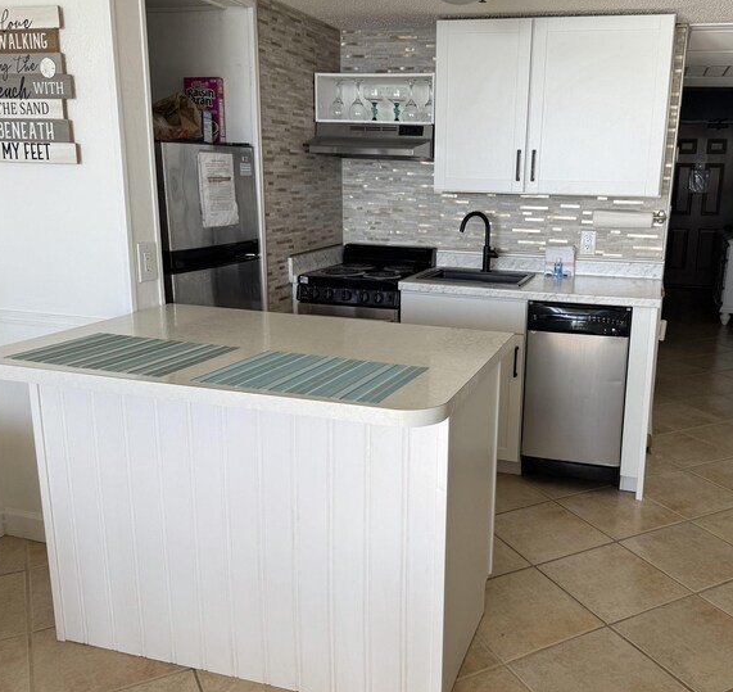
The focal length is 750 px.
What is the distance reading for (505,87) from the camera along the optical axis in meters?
3.53

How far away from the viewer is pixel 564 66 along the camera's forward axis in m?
3.44

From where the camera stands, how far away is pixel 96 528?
2.22m

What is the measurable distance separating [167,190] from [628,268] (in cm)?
232

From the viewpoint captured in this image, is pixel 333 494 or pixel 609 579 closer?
pixel 333 494

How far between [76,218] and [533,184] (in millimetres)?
2092

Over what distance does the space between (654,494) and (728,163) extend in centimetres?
650

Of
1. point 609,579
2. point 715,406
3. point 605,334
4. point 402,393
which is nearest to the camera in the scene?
point 402,393

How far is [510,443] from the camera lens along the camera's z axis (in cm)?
355

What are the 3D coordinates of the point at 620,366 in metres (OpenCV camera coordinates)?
(1.11, 0.09, 3.30)

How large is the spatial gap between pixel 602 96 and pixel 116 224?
2228 mm

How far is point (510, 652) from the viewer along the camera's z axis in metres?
2.30

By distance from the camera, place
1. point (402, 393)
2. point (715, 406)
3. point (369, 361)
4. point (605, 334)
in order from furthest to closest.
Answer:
point (715, 406) > point (605, 334) > point (369, 361) > point (402, 393)

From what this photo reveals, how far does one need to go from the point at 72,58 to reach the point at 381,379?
5.24ft

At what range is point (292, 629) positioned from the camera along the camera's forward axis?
207 centimetres

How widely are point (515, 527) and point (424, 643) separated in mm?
1267

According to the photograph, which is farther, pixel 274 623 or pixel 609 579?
pixel 609 579

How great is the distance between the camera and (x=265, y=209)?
11.3ft

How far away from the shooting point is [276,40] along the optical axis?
135 inches

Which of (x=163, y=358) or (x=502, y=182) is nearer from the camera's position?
(x=163, y=358)

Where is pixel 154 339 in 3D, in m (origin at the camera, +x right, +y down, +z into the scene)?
(-0.65, -0.02, 2.28)

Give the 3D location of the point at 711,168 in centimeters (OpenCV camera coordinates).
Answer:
(397, -204, 870)

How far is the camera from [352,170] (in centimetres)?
425
